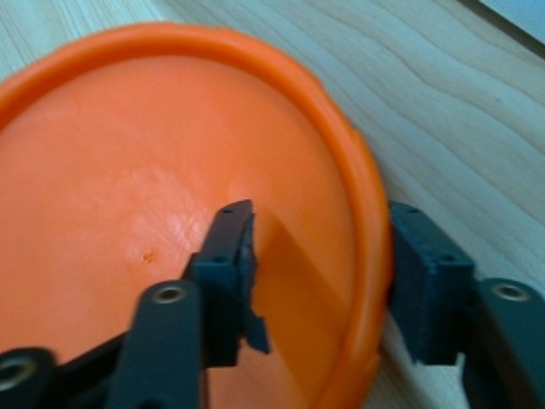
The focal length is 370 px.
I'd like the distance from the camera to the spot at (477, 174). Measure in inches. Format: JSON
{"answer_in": 4.5}
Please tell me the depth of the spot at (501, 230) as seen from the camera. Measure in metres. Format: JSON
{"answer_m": 0.106}
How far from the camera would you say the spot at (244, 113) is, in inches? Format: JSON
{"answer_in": 4.4}
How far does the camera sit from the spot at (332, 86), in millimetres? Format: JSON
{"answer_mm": 134}
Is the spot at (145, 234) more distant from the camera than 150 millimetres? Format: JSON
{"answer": false}
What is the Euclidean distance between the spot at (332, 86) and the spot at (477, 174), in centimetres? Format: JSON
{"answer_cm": 5.8}
